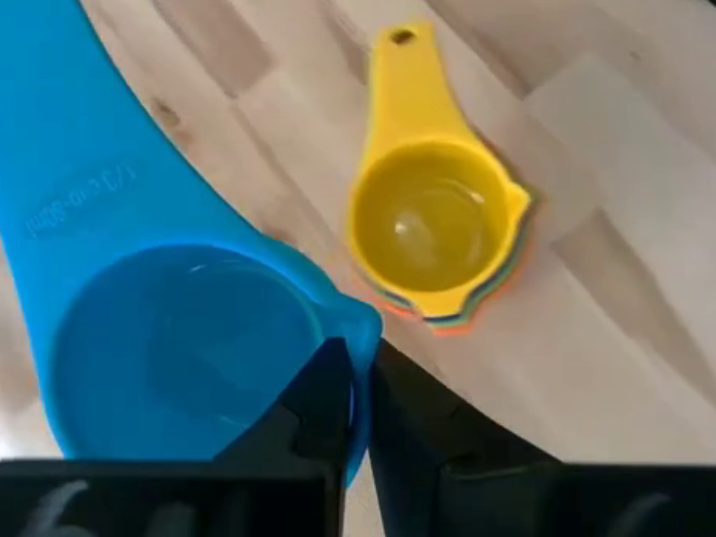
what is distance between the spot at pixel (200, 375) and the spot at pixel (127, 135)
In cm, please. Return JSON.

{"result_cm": 6}

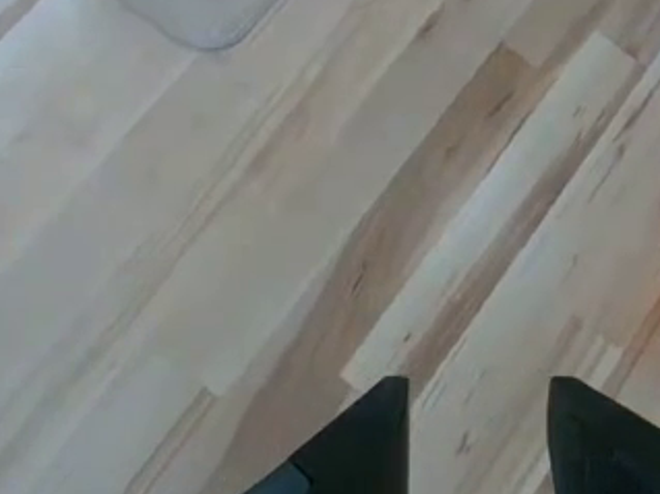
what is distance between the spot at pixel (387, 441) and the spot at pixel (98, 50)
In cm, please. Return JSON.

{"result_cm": 39}

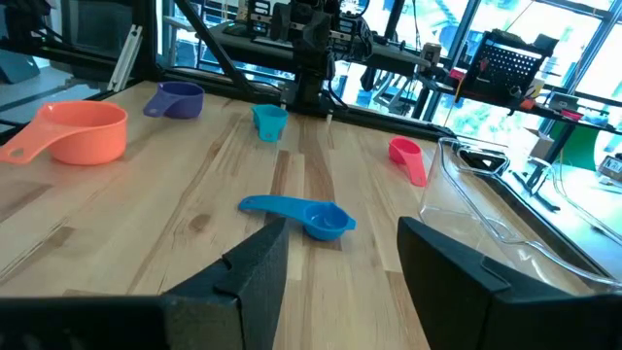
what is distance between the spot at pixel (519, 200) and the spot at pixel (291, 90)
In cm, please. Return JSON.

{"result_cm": 51}

